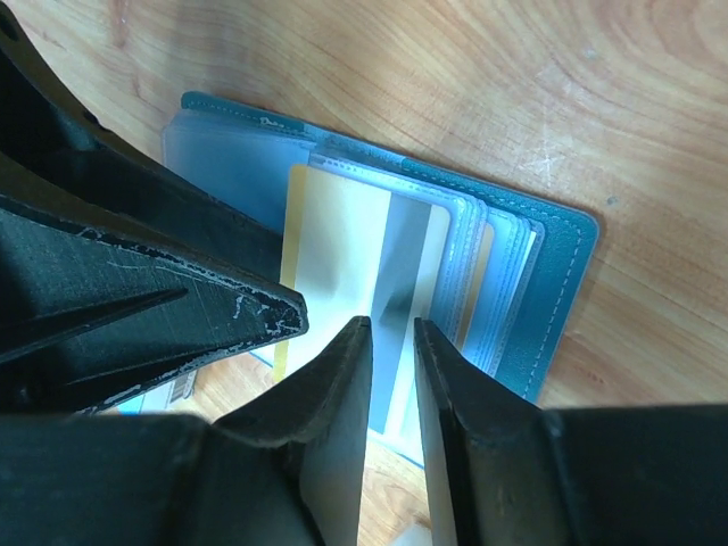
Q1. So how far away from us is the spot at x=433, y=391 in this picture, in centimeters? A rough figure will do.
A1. Roughly 10 cm from the viewpoint.

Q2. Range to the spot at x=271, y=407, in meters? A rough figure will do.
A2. About 0.08 m.

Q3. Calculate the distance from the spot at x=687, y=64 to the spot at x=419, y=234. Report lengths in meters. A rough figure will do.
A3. The distance is about 0.08 m.

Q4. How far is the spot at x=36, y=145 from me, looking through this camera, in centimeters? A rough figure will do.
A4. I'd estimate 15 cm.

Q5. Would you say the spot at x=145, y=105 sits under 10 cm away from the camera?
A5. no

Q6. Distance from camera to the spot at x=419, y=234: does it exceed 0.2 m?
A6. no

